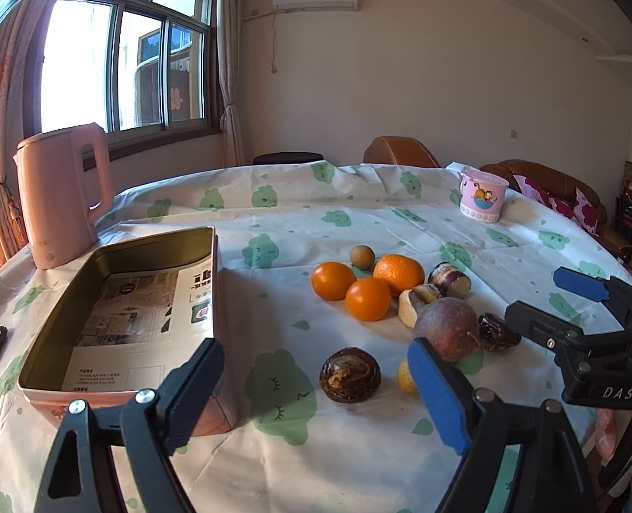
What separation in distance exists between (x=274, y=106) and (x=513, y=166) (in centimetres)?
242.2

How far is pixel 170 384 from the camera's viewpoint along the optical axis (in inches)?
2.76

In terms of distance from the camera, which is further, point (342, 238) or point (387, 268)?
point (342, 238)

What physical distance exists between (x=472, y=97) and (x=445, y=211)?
2.464 meters

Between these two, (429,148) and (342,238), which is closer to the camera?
(342,238)

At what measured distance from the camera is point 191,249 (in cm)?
27.3

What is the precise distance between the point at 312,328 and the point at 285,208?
0.267 meters

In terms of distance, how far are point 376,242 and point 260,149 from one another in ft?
8.064

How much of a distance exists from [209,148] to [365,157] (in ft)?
4.263

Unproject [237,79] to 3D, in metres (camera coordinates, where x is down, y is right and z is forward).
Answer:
(-1.612, -0.706, 1.958)

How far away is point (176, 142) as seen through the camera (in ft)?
5.042

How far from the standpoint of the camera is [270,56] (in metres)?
2.011

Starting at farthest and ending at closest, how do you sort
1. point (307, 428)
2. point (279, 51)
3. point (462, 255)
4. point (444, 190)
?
point (279, 51) → point (444, 190) → point (462, 255) → point (307, 428)

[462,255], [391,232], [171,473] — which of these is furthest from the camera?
[391,232]

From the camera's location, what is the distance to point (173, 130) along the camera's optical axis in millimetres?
1548

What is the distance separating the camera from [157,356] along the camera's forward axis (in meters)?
0.164

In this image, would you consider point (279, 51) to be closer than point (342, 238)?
No

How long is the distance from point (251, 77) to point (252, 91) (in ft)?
0.470

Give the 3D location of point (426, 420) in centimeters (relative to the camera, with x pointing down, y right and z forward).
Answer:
(9.6, 6.6, 12.7)

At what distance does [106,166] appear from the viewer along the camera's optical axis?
0.314 metres

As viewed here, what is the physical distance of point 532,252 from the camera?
326mm

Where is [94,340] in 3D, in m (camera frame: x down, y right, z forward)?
(0.070, -0.193, 0.164)

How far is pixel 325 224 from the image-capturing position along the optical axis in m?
0.383
